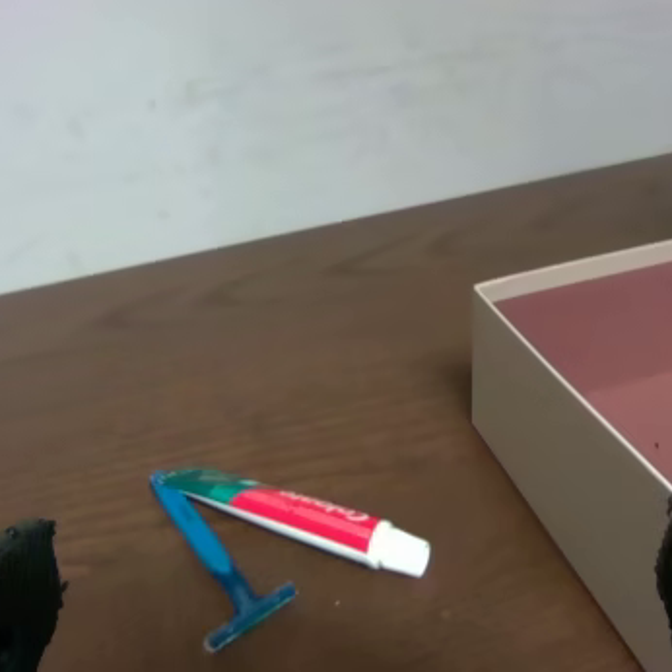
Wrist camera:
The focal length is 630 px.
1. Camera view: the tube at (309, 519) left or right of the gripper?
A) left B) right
A)
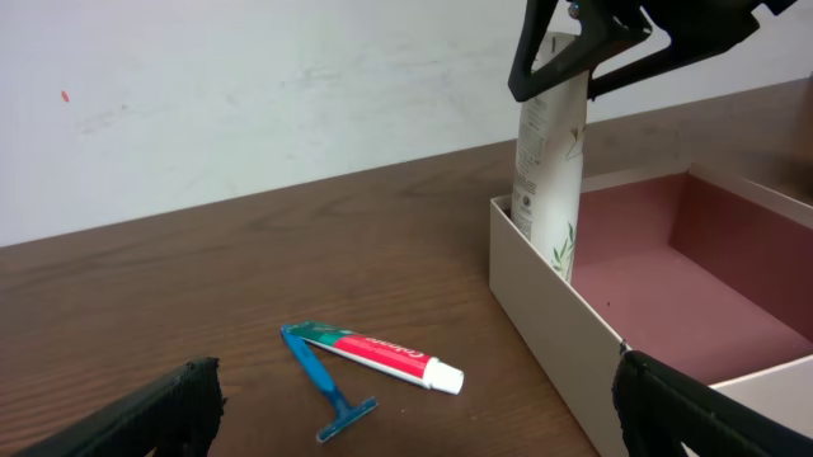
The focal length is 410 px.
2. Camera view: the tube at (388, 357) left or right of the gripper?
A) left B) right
A)
